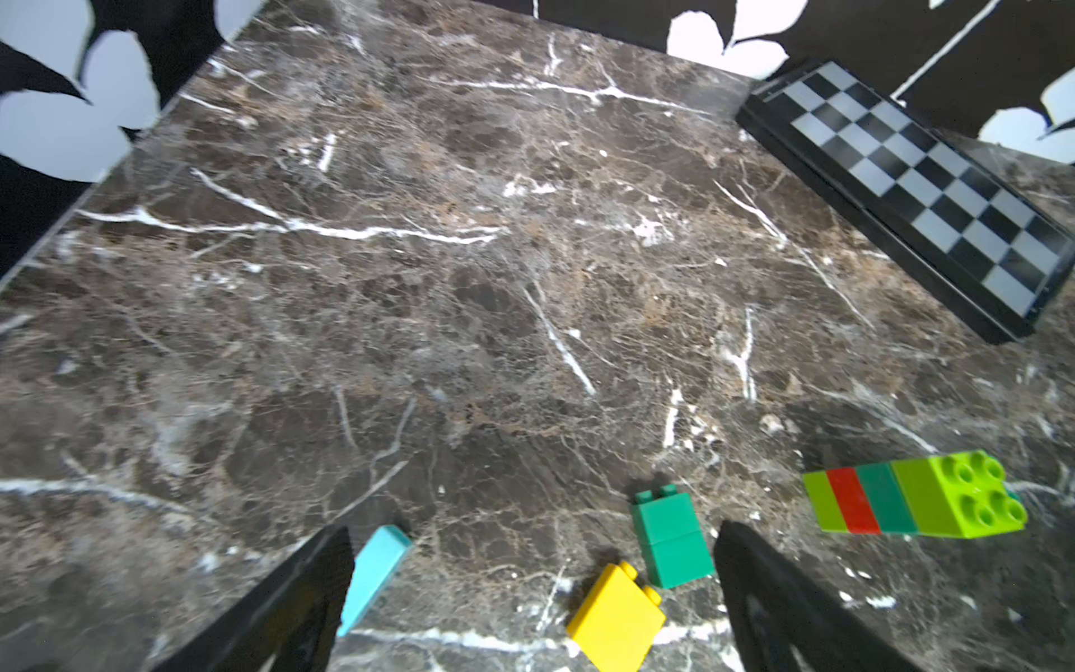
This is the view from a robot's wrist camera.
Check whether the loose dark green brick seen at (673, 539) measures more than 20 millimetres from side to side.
yes
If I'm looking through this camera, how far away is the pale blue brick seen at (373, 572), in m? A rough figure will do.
That's 0.17 metres.
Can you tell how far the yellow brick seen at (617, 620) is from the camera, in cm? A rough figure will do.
Roughly 19 centimetres from the viewpoint.
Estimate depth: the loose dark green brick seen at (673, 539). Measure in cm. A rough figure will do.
It's roughly 20 centimetres from the lens.
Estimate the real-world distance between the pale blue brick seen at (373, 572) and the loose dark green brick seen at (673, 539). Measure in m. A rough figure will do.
The distance is about 0.15 metres.
